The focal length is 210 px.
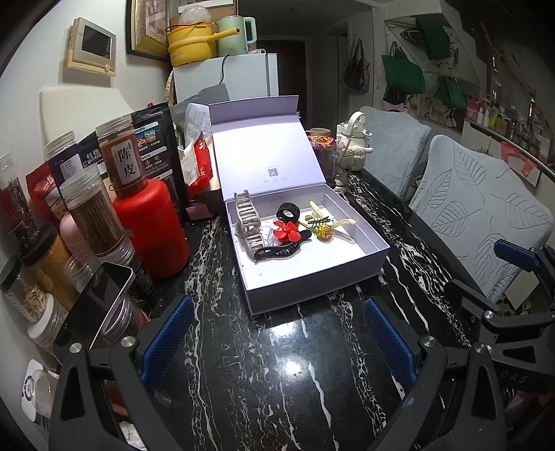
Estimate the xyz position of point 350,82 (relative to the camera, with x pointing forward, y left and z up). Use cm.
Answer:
(171.8, -78.3, 160.4)

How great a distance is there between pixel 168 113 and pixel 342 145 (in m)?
0.49

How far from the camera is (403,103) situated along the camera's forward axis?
1420mm

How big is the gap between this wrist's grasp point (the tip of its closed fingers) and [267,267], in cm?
22.0

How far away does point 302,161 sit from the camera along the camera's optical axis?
457mm

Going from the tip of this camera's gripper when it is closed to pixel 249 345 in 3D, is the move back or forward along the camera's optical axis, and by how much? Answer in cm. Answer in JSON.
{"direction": "forward", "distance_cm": 11.7}

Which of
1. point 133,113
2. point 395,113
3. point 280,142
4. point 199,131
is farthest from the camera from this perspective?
point 395,113

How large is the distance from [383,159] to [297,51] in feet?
11.18

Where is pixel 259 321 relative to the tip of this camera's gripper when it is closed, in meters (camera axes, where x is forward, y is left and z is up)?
(0.146, 0.023, -0.084)

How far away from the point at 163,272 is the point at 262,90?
0.96 m

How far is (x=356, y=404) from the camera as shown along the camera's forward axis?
175 millimetres

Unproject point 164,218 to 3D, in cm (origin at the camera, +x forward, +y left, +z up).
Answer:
(29.1, 17.0, 2.5)

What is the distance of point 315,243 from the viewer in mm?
388

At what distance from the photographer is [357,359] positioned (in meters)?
0.22

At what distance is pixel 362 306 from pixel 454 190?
0.45 m

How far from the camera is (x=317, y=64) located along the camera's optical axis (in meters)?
2.64

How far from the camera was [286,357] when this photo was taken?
23.4cm

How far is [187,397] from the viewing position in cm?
18.6

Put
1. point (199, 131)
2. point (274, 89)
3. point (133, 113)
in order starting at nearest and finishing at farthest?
point (133, 113), point (199, 131), point (274, 89)

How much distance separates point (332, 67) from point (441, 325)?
345.2 cm

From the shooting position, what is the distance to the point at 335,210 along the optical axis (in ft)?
1.44

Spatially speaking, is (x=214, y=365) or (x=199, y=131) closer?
(x=214, y=365)

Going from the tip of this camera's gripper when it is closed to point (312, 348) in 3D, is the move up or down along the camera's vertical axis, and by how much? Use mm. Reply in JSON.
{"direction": "down", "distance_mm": 109}

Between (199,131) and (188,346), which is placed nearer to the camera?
(188,346)

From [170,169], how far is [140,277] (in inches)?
8.54

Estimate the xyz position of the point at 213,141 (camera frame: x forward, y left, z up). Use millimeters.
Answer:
(443, 144, 215)

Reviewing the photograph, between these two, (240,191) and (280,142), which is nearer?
(240,191)
